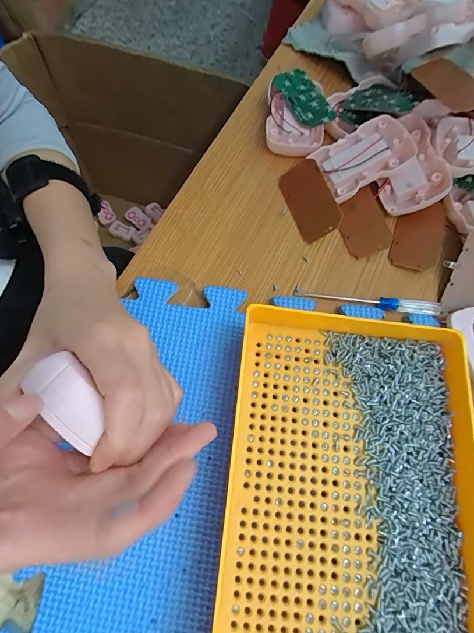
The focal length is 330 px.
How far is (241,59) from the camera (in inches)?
55.18

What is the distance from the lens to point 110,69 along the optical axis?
721mm

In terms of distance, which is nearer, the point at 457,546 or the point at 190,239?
the point at 457,546

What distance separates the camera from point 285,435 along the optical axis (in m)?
0.219

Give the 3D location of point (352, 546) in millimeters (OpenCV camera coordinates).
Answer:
(70, 139, 200)

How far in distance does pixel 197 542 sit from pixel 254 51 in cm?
176.4

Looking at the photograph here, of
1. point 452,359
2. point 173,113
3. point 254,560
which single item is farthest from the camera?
point 173,113

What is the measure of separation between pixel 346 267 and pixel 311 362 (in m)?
0.101

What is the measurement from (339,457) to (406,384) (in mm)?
68

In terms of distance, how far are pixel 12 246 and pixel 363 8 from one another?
420mm

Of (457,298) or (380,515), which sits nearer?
(380,515)

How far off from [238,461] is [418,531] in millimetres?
115

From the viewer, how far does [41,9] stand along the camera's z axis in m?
1.164

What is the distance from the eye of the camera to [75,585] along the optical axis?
0.641ft

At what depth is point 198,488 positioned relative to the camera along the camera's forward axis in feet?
0.708

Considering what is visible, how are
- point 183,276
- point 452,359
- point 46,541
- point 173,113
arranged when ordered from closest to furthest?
point 46,541 → point 452,359 → point 183,276 → point 173,113

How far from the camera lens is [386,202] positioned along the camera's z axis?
30.1 centimetres

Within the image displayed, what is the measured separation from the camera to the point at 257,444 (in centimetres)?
21.6

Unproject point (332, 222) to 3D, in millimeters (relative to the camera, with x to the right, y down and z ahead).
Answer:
(80, -79, 280)

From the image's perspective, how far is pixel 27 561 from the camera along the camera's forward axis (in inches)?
4.82

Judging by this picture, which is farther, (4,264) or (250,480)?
(4,264)

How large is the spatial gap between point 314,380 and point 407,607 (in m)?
0.135

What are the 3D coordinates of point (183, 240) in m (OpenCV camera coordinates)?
(-0.047, -0.066, 0.288)
